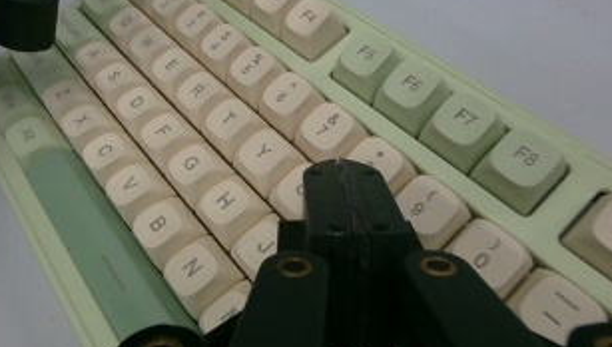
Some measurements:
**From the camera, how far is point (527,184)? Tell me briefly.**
The range from the camera to point (527,184) is 11.0 centimeters.

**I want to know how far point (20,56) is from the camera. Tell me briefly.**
Point (20,56) has a depth from the camera of 18.1 centimeters.

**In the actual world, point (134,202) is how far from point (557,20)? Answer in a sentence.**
In the real scene, point (134,202) and point (557,20) are separated by 18.4 centimeters, point to point.

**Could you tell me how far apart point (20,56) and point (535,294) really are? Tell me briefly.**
The Euclidean distance from point (20,56) to point (535,294) measures 20.7 centimeters.

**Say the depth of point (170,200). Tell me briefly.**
By my estimate, point (170,200) is 13.4 centimeters from the camera.

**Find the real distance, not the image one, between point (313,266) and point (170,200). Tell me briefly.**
Between point (313,266) and point (170,200), the distance is 7.8 centimeters.

